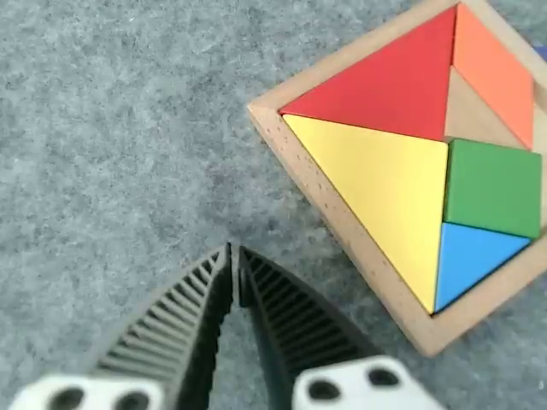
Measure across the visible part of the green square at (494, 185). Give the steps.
Physical size ≈ 3.4 cm
Opposite edges: (488, 229), (501, 147)
Apparent size = sqrt((501 - 488)^2 + (229 - 147)^2) = 83 px
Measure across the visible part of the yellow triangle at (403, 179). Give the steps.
Physical size ≈ 4.8 cm
Opposite edges: (355, 215), (447, 147)
Apparent size = sqrt((447 - 355)^2 + (215 - 147)^2) = 114 px
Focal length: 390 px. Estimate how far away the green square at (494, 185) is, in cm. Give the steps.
Depth = focal length * physical size / apparent size = 390 * 3.4 / 83 = 16.0 cm
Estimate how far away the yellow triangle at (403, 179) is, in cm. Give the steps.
Depth = focal length * physical size / apparent size = 390 * 4.8 / 114 = 16.4 cm
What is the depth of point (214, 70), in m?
0.178
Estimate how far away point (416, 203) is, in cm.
15.1
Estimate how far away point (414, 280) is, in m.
0.143
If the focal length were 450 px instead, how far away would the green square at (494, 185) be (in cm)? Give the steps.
Depth = focal length * physical size / apparent size = 450 * 3.4 / 83 = 18.4 cm
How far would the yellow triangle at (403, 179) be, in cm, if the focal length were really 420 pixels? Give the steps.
Depth = focal length * physical size / apparent size = 420 * 4.8 / 114 = 17.7 cm
